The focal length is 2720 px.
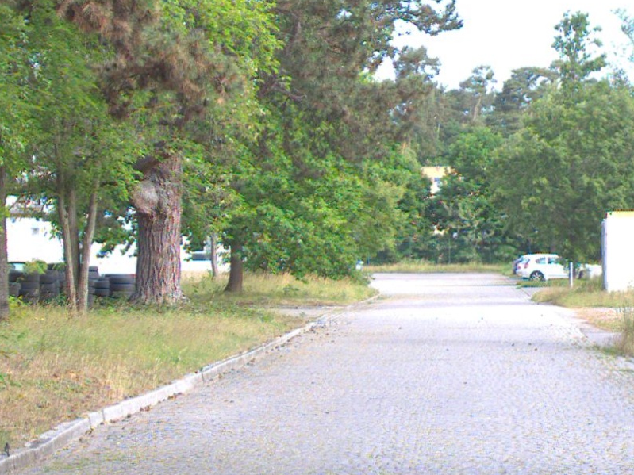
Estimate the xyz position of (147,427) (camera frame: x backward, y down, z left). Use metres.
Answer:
(-26.11, 1.81, 1.63)

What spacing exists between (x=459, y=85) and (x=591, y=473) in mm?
43952

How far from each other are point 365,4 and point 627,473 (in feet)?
95.8

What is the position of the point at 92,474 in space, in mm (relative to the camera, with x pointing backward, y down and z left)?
(-20107, 1745, 1661)

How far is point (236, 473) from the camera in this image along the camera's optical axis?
1975cm

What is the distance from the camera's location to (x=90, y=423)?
24.4 metres

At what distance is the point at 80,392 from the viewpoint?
2739 cm

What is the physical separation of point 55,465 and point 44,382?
6299mm

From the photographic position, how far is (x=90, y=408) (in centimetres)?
2560

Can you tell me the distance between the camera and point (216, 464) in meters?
20.6

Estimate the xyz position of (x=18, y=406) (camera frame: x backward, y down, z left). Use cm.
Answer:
(-2395, 148, 263)

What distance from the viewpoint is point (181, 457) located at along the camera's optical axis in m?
21.6

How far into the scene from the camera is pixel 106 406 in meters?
25.9

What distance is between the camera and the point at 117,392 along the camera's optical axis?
1111 inches

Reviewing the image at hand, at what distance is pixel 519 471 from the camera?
64.5 feet
